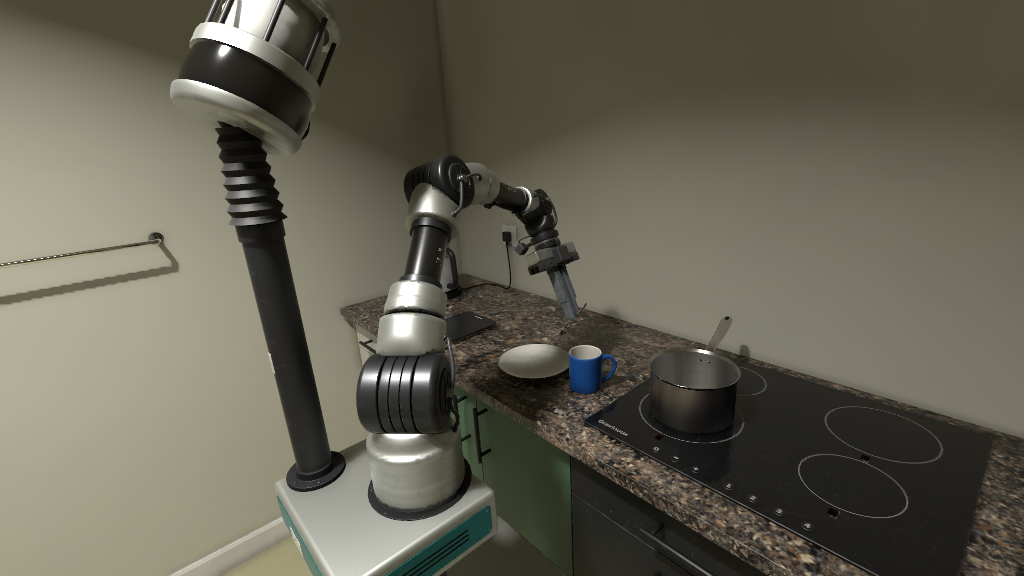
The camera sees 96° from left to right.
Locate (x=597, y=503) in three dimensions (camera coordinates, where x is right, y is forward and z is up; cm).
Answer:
(18.2, 98.4, -45.9)

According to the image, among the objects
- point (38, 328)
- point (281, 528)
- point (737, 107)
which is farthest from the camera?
point (281, 528)

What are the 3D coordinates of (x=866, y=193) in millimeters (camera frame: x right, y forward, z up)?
(735, 959, 196)

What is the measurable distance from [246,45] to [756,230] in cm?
110.4

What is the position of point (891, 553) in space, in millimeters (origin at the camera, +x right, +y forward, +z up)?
(537, 654, -376)

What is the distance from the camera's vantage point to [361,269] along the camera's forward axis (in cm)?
185.7

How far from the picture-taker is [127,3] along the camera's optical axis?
1.263 m

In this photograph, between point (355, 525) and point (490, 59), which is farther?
point (490, 59)

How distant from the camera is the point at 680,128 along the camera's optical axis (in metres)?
1.222

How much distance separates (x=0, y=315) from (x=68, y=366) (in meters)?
0.202

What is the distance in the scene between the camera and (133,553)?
1.528 m

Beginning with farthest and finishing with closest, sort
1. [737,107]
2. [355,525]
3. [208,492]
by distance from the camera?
[208,492]
[737,107]
[355,525]

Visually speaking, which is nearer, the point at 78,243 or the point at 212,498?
the point at 78,243

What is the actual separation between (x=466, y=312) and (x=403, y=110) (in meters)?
0.865

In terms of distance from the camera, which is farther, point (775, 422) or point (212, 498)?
point (212, 498)

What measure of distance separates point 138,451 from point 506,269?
139.5 cm

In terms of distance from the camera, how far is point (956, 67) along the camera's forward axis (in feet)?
2.683

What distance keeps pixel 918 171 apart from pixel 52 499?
2349 millimetres

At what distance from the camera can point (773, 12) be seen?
3.287 feet

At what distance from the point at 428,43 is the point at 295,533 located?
1.789 meters

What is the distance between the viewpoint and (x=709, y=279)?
1.266 m

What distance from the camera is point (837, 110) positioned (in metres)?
0.961

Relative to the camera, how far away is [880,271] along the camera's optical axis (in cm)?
97.4
